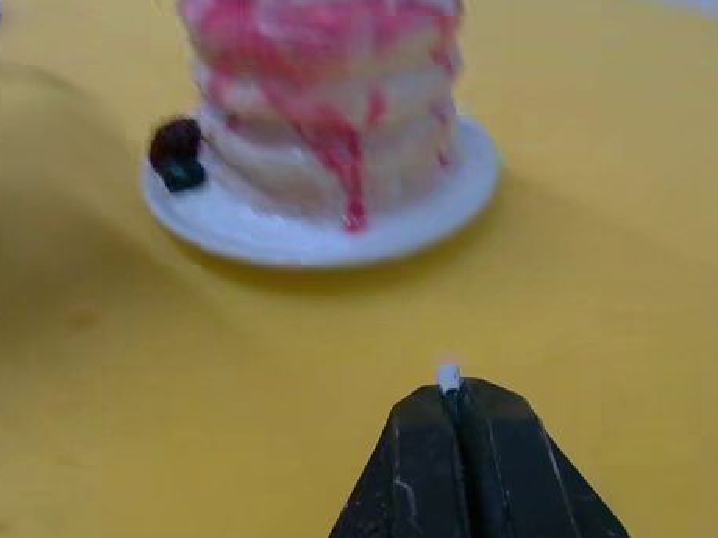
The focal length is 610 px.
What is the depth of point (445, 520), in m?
0.063
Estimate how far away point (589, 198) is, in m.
0.224
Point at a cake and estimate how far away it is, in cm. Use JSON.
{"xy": [327, 67], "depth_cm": 15.8}
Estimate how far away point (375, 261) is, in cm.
18.0
